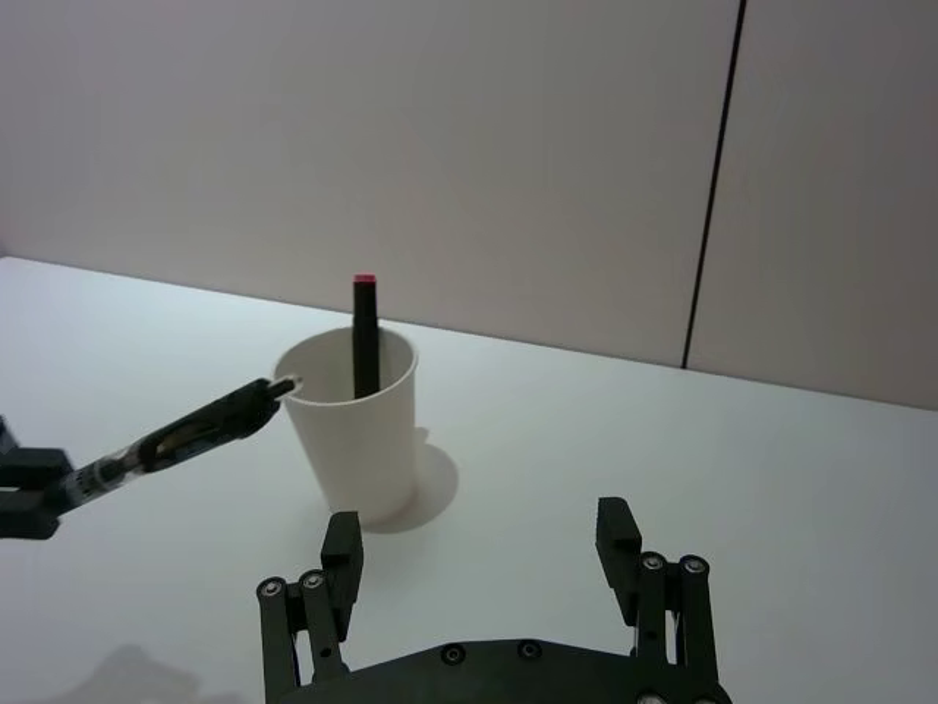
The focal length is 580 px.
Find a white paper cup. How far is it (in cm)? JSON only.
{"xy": [356, 440], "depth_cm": 32.5}
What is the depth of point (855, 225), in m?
0.383
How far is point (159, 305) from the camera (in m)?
0.669
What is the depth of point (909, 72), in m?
0.329
